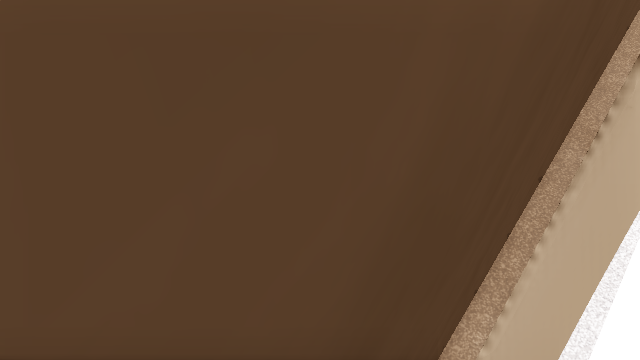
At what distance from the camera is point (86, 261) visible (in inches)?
6.12

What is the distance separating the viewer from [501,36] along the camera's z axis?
1.534 feet

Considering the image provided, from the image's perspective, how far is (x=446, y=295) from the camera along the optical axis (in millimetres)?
1093

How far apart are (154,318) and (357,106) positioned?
0.434 ft

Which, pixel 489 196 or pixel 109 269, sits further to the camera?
pixel 489 196

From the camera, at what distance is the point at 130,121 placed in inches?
5.72

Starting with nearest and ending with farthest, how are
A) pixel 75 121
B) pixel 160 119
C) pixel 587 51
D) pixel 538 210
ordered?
pixel 75 121
pixel 160 119
pixel 587 51
pixel 538 210

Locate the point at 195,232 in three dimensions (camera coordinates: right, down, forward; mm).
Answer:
(-43, 18, 197)

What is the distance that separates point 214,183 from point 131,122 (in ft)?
0.169

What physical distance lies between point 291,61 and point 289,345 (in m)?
0.212

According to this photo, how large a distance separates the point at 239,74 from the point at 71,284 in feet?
0.252

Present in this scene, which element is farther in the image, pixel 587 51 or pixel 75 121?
pixel 587 51

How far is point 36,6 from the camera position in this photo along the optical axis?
10.9 centimetres

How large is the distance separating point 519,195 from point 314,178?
1.424m

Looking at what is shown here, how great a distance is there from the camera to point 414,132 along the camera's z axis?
0.376 meters

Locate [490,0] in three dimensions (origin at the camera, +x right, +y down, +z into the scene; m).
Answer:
(0.115, -0.121, 0.387)

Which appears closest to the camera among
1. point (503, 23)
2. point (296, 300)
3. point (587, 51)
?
point (296, 300)

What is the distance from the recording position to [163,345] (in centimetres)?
21.5

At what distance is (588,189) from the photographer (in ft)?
0.218

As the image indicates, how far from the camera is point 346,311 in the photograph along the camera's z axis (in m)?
0.445

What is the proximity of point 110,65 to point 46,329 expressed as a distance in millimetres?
74

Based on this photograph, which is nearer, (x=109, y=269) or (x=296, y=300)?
(x=109, y=269)

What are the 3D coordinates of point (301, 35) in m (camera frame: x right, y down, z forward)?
(-0.006, -0.050, 0.198)
